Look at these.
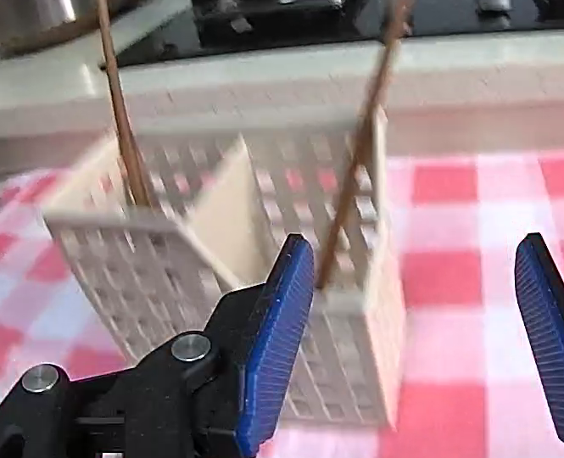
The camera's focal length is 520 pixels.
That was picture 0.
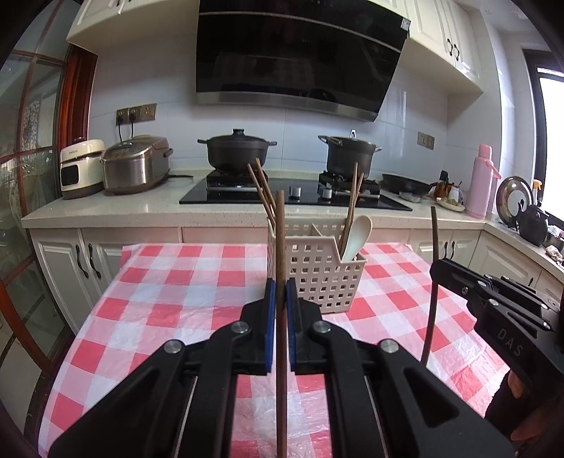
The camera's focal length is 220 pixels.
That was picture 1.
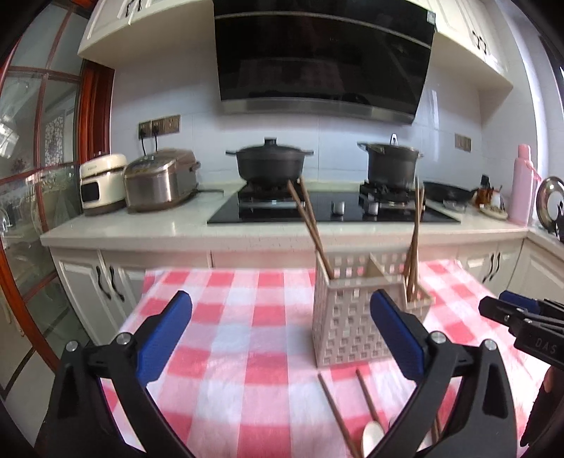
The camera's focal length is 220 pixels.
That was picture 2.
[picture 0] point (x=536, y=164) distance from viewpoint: 415 millimetres
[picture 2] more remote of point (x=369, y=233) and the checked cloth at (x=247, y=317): point (x=369, y=233)
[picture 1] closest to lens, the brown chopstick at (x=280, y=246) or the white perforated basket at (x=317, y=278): the brown chopstick
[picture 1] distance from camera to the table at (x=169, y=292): 363 millimetres
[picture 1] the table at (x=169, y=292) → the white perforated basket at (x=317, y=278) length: 274 millimetres
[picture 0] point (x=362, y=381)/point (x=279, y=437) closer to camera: point (x=362, y=381)
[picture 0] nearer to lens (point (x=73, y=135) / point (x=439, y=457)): point (x=439, y=457)
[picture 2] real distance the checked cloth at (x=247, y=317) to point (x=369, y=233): 323 millimetres
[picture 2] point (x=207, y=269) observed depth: 505 millimetres
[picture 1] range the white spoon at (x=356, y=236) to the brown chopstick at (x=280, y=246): 248 millimetres
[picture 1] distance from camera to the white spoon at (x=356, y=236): 342 millimetres
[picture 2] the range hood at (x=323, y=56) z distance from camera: 636 millimetres
